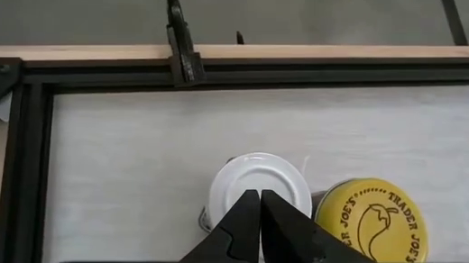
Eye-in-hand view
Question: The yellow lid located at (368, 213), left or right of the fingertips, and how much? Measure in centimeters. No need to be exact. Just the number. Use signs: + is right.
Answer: +5

